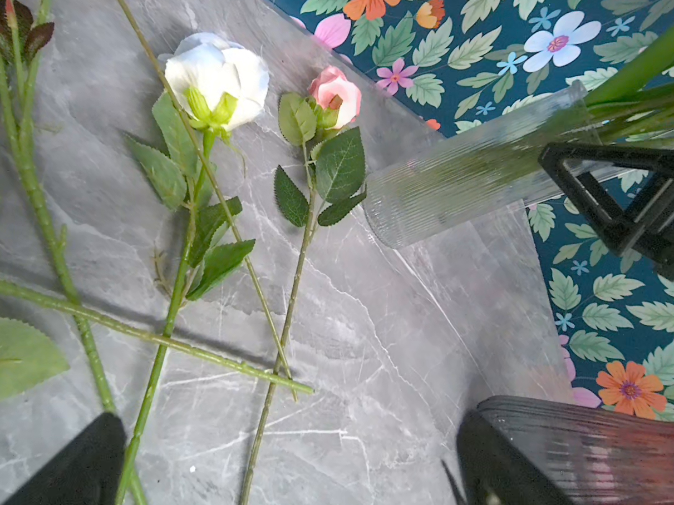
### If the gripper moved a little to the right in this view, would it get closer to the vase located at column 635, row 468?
yes

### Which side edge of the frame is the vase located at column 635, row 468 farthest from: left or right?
left

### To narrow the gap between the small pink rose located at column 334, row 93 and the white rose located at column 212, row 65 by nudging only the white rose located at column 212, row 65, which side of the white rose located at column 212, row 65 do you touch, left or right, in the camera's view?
left

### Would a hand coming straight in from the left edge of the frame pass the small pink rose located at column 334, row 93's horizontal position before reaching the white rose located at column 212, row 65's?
no

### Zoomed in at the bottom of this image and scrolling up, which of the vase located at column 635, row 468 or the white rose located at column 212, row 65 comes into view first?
the vase

